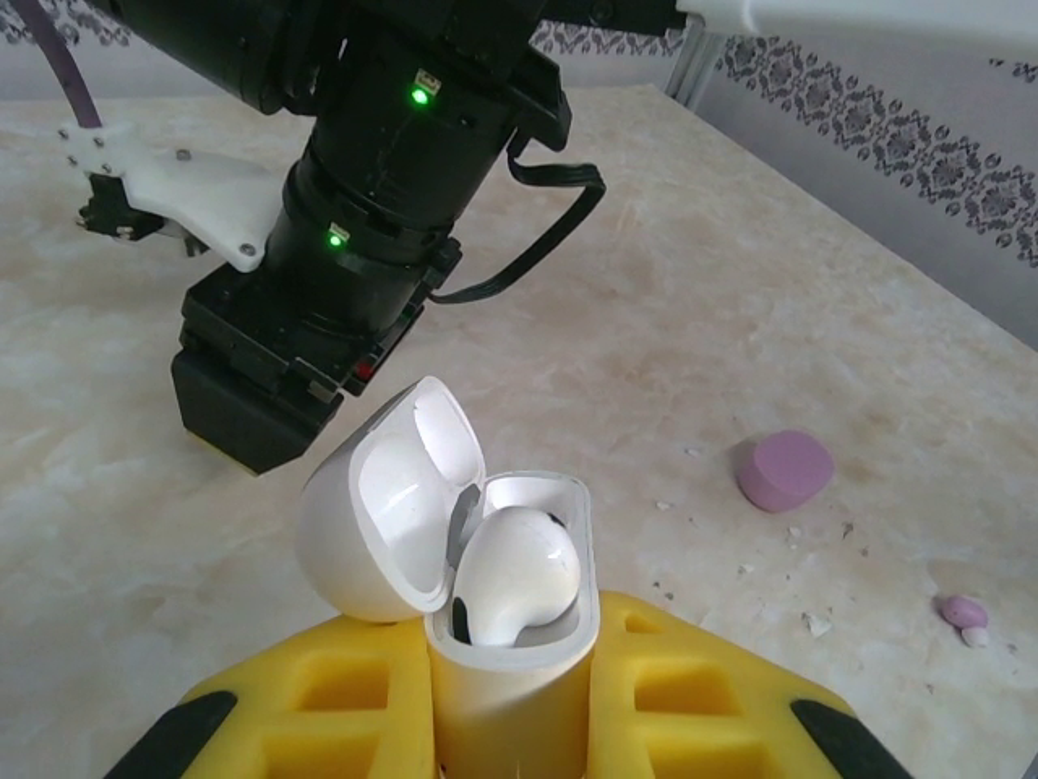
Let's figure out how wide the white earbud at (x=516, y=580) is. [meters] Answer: Looks like 0.015 meters.
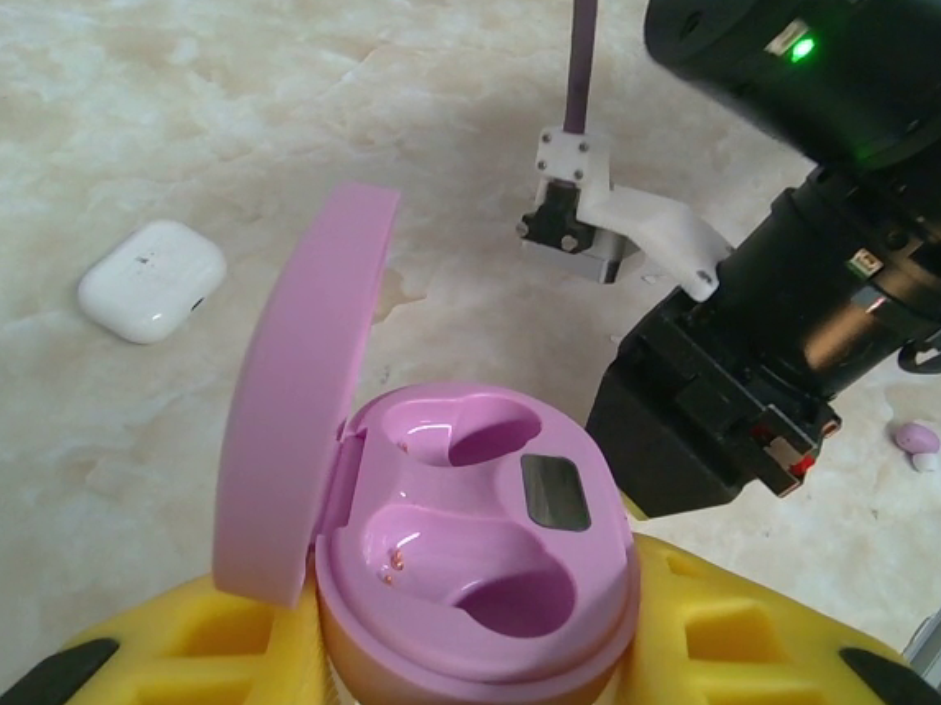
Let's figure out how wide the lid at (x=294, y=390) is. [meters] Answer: Looks like 0.010 meters.
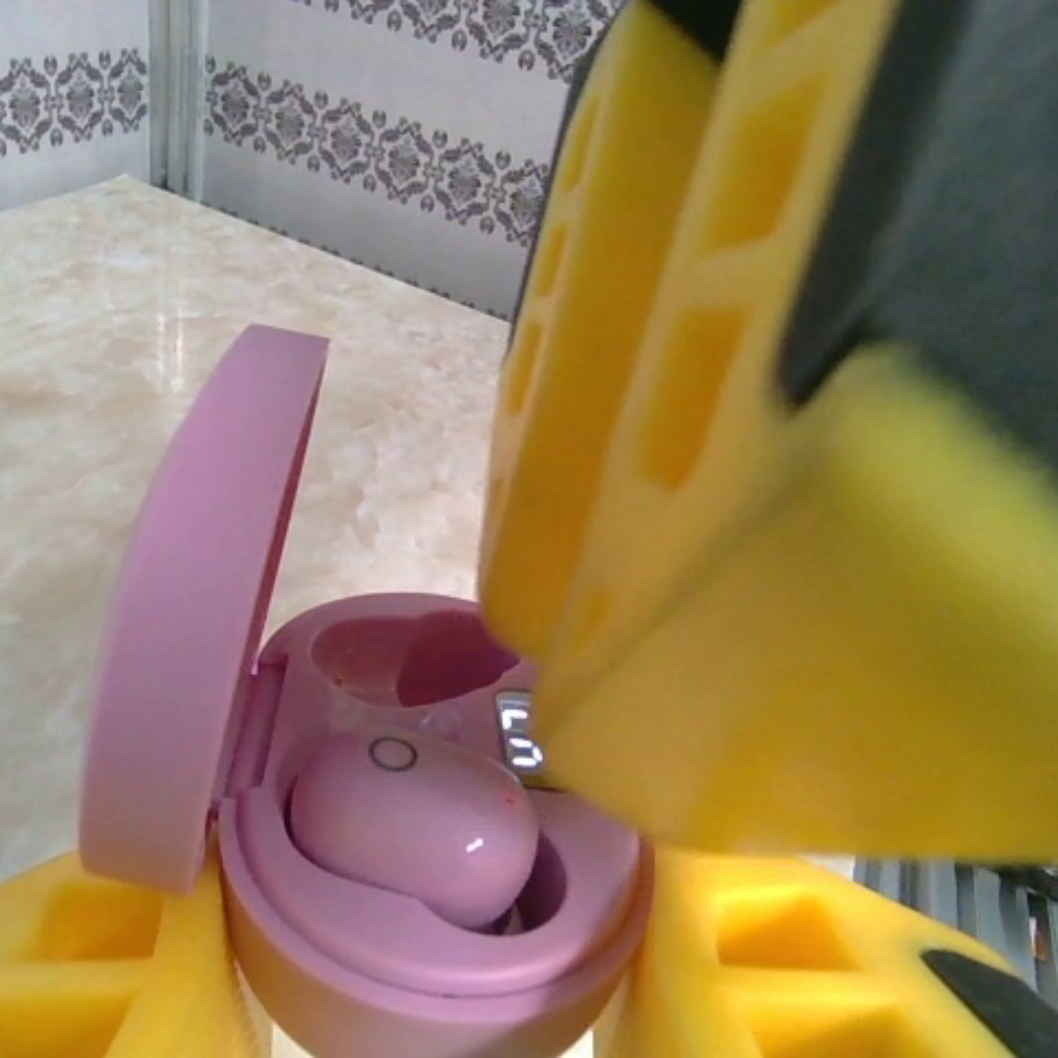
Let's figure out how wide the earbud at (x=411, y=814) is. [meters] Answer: Looks like 0.014 meters.
